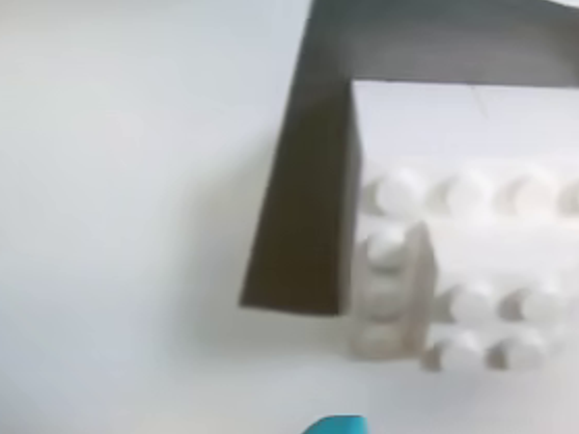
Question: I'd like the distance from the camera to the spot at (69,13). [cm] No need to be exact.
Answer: Roughly 10 cm.

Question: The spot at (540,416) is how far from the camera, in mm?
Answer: Roughly 143 mm.

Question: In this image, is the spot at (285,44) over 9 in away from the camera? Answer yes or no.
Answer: No.

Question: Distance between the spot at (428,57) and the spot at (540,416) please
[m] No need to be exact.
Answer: Roughly 0.08 m.

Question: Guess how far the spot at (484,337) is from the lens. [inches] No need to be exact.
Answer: Roughly 3 in.

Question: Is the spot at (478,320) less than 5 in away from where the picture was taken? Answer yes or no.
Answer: Yes.

